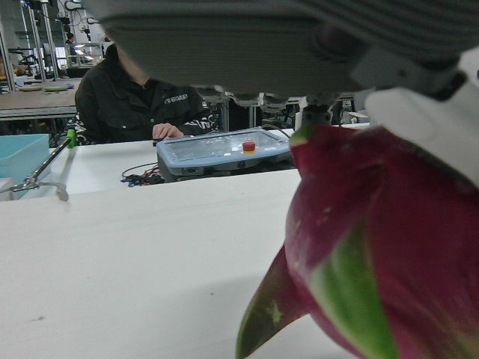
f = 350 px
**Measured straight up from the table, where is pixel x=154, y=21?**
24.1 cm.

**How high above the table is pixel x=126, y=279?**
0.0 cm.

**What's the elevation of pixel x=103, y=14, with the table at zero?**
24.3 cm.

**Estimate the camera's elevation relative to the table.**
23.6 cm.

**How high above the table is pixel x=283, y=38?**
23.7 cm.

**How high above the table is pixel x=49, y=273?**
0.0 cm.

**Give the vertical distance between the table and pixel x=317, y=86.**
22.4 cm.

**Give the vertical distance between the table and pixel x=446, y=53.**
23.3 cm.

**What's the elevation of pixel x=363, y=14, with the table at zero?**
24.1 cm.

